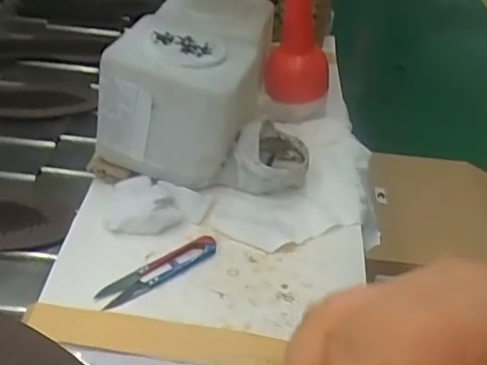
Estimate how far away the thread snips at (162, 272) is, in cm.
44.2
